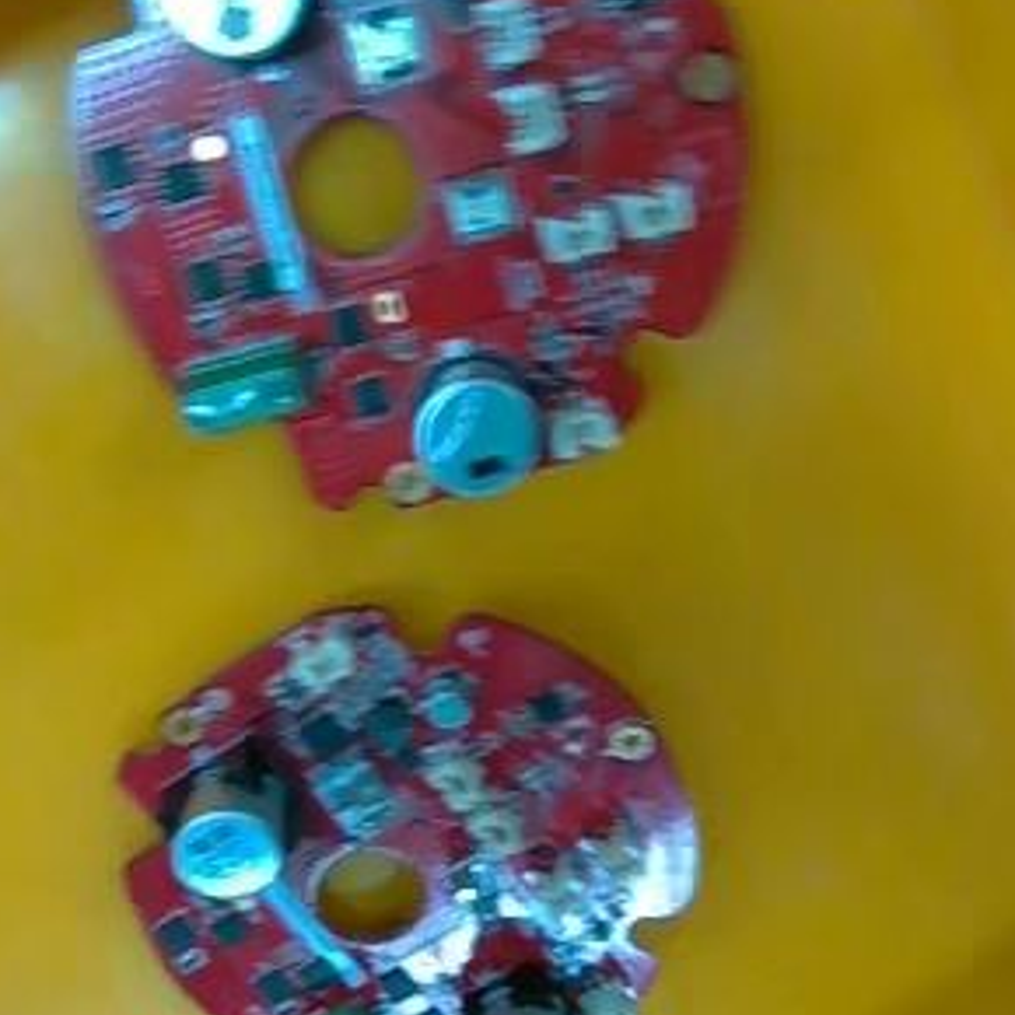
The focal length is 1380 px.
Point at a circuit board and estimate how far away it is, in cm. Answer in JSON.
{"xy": [572, 106], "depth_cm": 18.4}
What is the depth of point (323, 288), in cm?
19.4
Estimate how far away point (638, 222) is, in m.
0.186
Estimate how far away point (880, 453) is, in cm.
22.1
